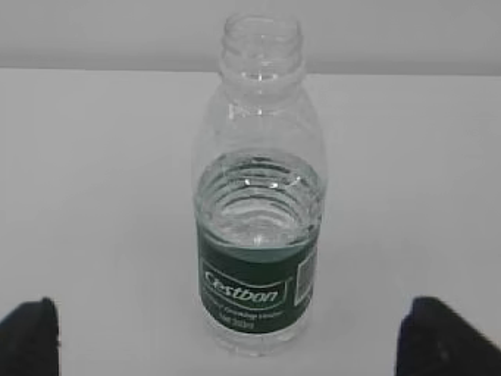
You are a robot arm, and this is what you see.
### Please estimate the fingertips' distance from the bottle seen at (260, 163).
Roughly 18.0 cm

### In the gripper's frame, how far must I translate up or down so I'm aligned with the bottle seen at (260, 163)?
Down: 4.6 cm

